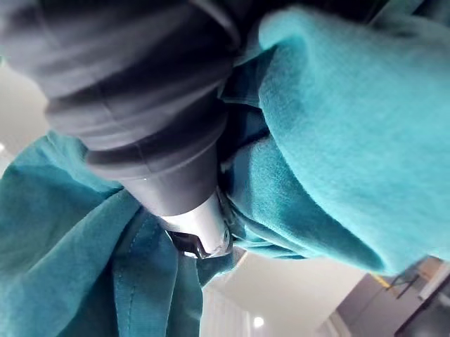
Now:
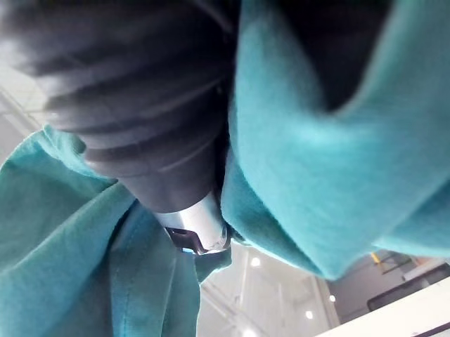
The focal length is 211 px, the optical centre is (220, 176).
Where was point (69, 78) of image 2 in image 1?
moved
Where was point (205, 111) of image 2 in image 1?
on the gripper
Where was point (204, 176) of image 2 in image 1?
on the gripper
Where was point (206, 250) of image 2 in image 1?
on the gripper
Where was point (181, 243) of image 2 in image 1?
on the gripper
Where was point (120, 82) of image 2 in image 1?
on the gripper
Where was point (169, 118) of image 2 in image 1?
on the gripper
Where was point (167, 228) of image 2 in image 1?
on the gripper
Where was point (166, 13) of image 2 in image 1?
on the gripper
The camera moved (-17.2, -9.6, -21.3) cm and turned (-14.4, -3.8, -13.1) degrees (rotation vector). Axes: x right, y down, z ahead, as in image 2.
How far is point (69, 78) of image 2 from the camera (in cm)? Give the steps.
In image 1: it moved, so can't triangulate
Depth ≈ 4.9 cm
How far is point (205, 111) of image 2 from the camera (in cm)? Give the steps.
In image 1: it moves with the camera, so can't triangulate
Depth ≈ 5.9 cm
